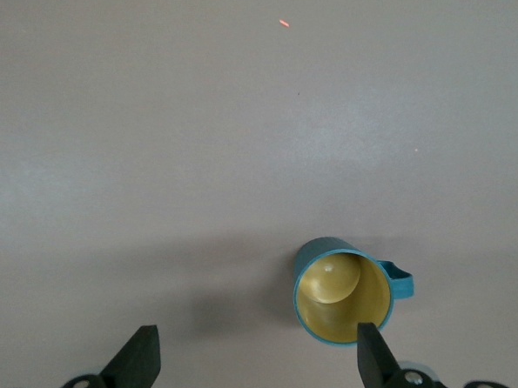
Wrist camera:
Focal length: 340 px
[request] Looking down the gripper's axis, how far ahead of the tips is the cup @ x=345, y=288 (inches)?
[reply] 7.6 in
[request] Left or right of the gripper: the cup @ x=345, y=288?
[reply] Right
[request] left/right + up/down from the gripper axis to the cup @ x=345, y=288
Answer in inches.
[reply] Right 3.2 in, down 2.0 in
